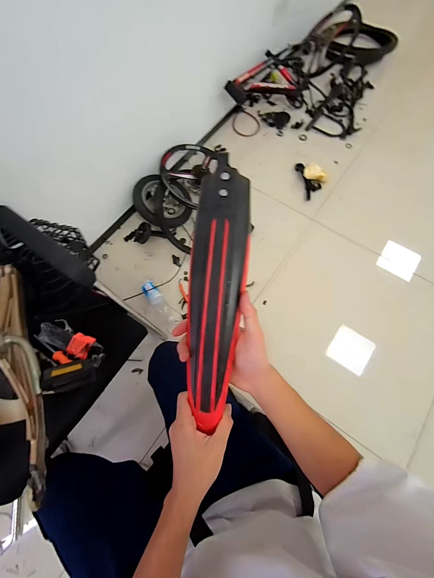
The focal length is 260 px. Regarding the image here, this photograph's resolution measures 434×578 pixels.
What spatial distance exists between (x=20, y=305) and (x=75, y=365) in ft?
0.880

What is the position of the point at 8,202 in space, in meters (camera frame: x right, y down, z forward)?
(-0.694, -0.287, 0.864)

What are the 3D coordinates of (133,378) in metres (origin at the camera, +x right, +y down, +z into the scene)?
(-0.348, 0.376, 1.087)

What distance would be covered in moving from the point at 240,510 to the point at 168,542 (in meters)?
0.194

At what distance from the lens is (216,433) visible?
357 mm

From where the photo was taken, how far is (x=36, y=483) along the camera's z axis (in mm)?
397

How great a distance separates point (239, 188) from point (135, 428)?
103.5 centimetres

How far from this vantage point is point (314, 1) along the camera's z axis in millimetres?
1633

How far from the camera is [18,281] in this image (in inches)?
24.09

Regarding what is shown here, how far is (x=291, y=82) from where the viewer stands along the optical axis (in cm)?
161.2

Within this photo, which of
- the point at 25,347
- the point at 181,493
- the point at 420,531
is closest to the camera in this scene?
the point at 420,531

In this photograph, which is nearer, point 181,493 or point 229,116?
point 181,493

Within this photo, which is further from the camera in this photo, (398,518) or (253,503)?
(253,503)

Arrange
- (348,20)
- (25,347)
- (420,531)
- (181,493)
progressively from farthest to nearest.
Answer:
(348,20) > (25,347) > (181,493) > (420,531)

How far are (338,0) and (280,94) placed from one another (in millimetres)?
972

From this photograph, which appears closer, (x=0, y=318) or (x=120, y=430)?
(x=0, y=318)

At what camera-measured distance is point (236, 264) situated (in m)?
0.338

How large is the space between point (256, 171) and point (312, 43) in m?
0.955

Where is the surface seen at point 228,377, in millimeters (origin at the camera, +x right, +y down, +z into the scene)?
(15, 122, 354)

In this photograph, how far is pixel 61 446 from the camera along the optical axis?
95.1 centimetres

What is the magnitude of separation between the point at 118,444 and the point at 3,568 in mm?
470

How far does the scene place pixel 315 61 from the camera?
1674 mm

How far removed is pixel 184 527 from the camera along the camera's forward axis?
0.316m
